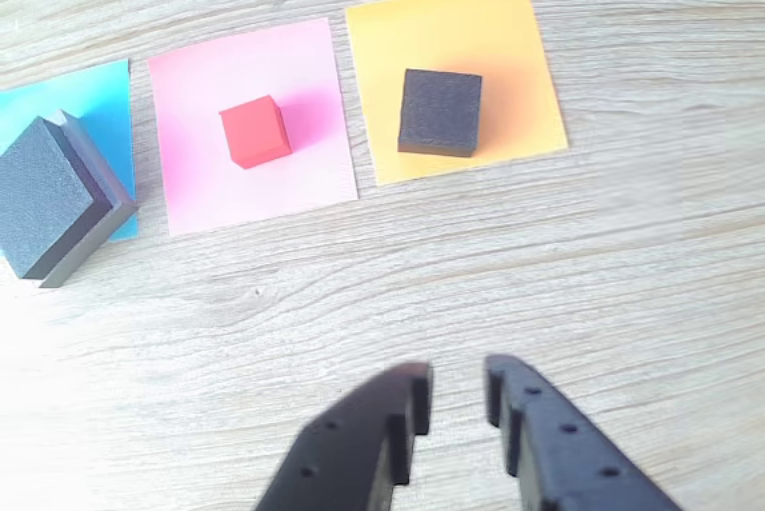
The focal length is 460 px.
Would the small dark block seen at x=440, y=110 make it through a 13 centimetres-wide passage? yep
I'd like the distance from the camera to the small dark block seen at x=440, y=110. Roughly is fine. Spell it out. thirty-two centimetres
